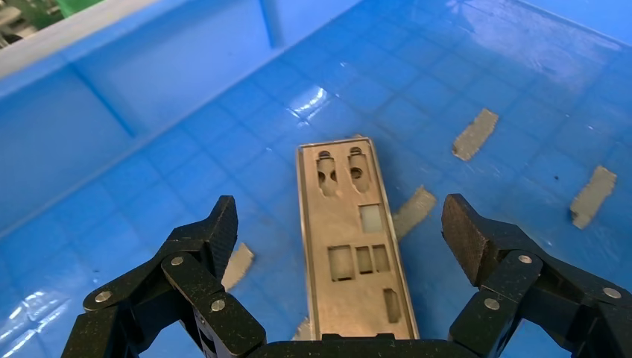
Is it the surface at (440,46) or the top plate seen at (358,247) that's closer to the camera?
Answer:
top plate seen at (358,247)
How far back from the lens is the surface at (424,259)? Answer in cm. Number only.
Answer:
17.0
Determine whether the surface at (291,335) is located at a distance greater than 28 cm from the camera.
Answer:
no
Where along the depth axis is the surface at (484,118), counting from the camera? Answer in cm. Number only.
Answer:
21.4
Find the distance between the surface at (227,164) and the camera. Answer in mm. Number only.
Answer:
203
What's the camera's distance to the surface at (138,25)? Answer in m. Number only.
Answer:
0.172
